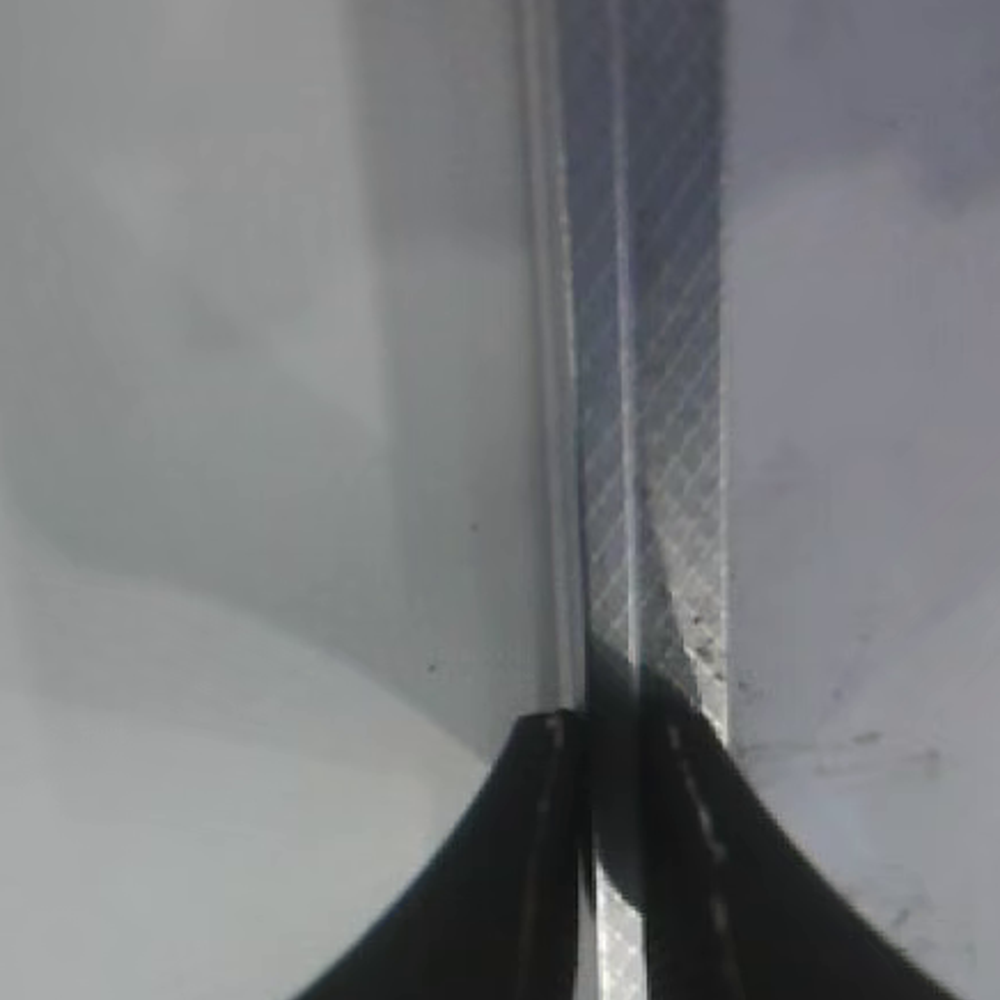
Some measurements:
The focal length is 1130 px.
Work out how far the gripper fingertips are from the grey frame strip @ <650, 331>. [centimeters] Around 5.0 cm.
